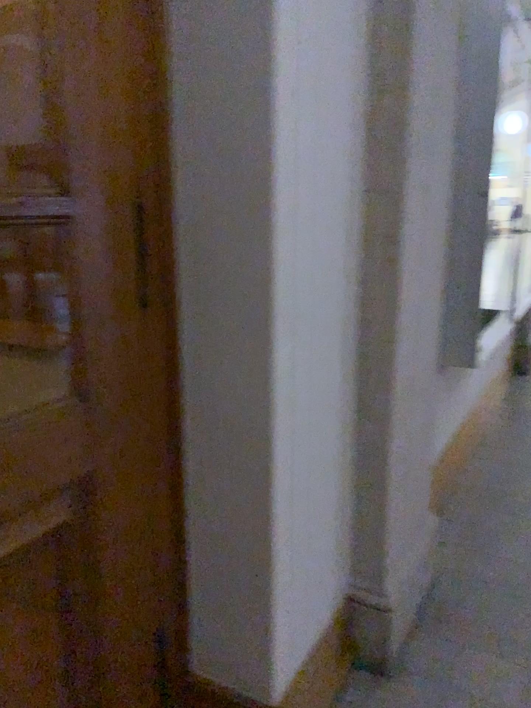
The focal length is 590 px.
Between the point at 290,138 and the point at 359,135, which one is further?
the point at 359,135

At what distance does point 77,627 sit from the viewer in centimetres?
122

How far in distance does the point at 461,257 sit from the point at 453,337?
0.38 meters

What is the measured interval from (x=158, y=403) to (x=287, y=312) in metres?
0.36

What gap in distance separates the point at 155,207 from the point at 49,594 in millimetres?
777

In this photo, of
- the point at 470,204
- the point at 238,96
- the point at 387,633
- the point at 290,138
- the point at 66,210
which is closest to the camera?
the point at 66,210

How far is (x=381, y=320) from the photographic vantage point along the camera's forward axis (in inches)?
65.2

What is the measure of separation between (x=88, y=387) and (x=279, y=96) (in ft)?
2.31

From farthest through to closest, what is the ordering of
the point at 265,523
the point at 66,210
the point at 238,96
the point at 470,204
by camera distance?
the point at 470,204, the point at 265,523, the point at 238,96, the point at 66,210

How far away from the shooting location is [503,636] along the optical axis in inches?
78.5

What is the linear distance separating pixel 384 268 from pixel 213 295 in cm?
57

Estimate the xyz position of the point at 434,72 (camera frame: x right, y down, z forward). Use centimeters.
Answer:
(56, -90, 193)

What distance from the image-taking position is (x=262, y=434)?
132 cm

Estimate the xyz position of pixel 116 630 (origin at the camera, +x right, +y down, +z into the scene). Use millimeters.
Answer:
(-335, 643, 1329)

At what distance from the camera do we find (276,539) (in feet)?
4.79

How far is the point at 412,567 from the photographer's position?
2.29 meters

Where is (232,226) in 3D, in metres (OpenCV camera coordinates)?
(-0.07, -0.25, 1.22)

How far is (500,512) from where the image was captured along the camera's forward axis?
2.81 m

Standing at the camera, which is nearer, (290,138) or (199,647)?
(290,138)

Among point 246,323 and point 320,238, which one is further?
point 320,238

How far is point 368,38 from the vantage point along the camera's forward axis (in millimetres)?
1448

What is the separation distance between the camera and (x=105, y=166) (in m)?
1.12

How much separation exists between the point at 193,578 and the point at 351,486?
0.57 meters
